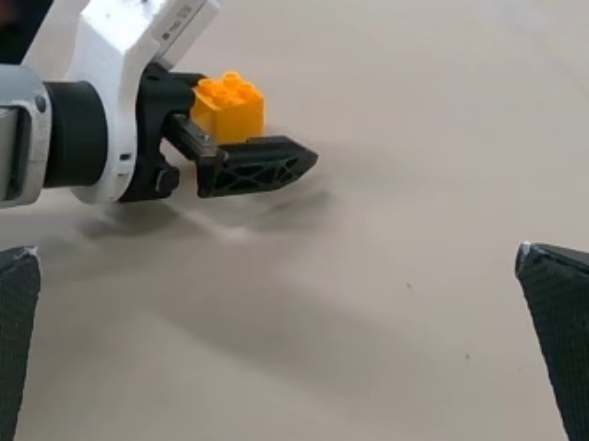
- the surface at (30, 195) z-depth: 0.274 m
- camera depth of the surface at (319, 197): 0.361 m
- the surface at (333, 290) → the surface at (231, 359) length: 0.059 m
- the surface at (333, 290) z-depth: 0.305 m
- the surface at (231, 101) distance to camera: 0.319 m
